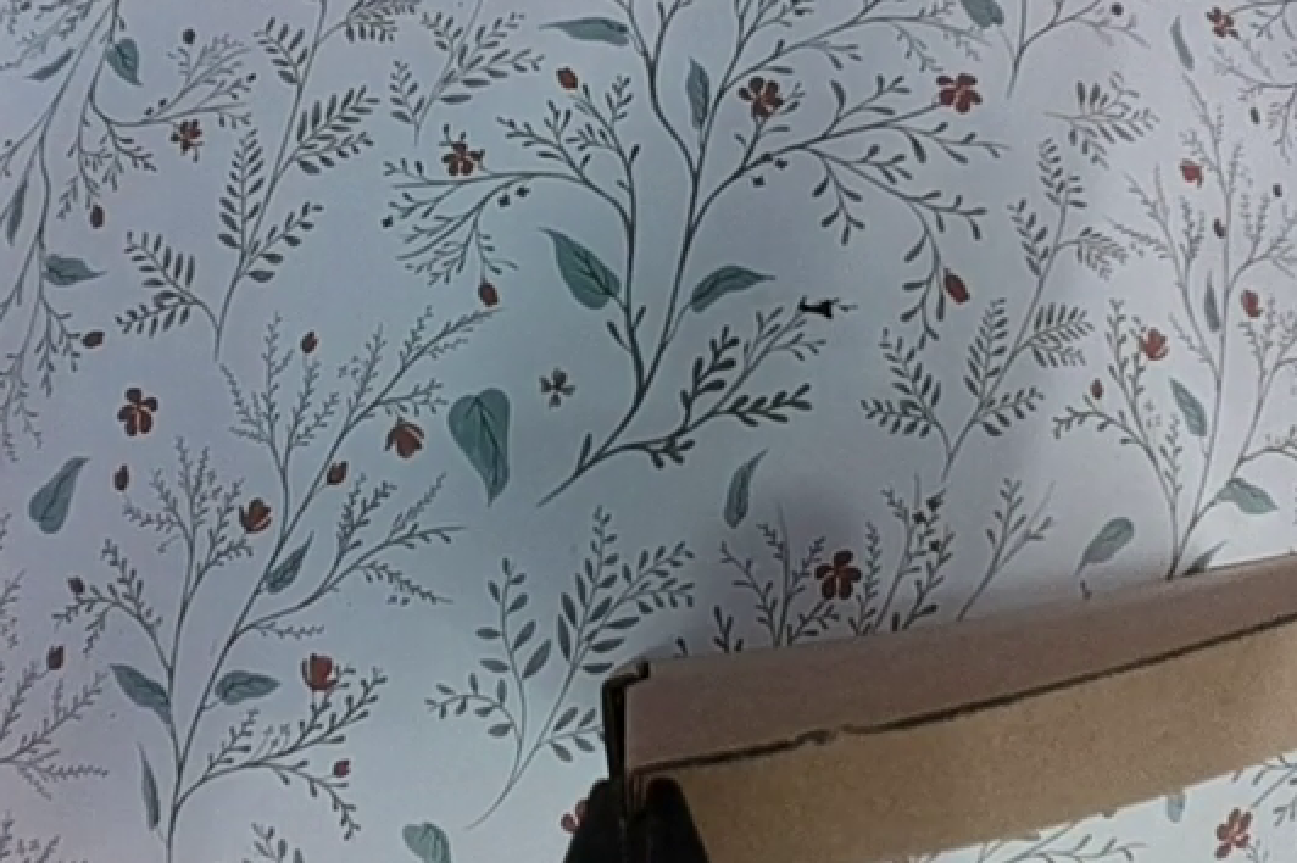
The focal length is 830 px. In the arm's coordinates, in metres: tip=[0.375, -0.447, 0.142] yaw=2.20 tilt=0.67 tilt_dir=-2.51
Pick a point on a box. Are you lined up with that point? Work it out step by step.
Box: at (939, 739)
Spot straight below the gripper: (637, 685)
Error right in the image ≈ 0.038 m
Error up in the image ≈ 0.008 m (measured parallel to the ground, though from here the point appears below the landing spot)
Image right, in the arm's axes = (cos(yaw), sin(yaw)) = (cos(2.20), sin(2.20)) = (-0.589, 0.808)
Image up, in the arm's axes = (-sin(yaw), cos(yaw)) = (-0.808, -0.589)
Move = error right · image right + error up · image up = 0.038 · (-0.589, 0.808) + 0.008 · (-0.808, -0.589) = (-0.029, 0.026) m
New position = tip + move = (0.375, -0.447) + (-0.029, 0.026) = (0.346, -0.421) m
Distance to move = √((-0.029)² + 0.026²) = 0.039 m
Lined up (within 0.02 m)? 0.039 ≥ 0.02, so no
